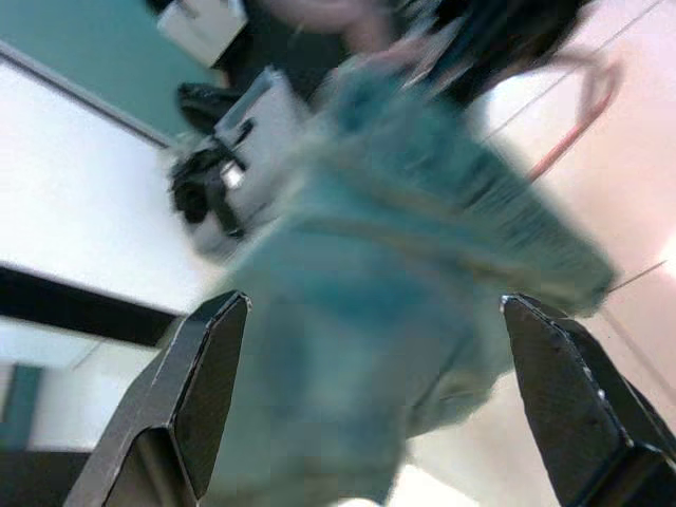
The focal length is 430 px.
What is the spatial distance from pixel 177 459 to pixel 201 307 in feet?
0.11

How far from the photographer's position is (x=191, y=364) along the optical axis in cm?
7.7

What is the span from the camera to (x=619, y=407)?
0.07 metres

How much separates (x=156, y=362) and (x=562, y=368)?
3.09 inches

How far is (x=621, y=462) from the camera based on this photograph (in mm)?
68

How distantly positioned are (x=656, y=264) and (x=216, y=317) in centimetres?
99.8

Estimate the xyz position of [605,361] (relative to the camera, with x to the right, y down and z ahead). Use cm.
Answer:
(4.9, 2.0, 7.9)

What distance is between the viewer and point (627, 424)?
68 mm

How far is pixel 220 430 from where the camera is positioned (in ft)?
0.29

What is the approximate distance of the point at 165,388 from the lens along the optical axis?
7.2 centimetres

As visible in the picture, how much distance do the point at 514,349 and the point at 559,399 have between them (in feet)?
0.08

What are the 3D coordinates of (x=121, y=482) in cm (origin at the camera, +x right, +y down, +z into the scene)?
(-3.3, 3.5, 6.4)

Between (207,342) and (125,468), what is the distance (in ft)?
0.08

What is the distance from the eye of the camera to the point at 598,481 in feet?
0.24

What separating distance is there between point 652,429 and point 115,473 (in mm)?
83

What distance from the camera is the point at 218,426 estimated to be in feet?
0.28

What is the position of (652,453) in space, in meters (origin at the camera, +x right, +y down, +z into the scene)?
(0.048, 0.031, 0.065)

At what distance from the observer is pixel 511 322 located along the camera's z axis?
11.1cm
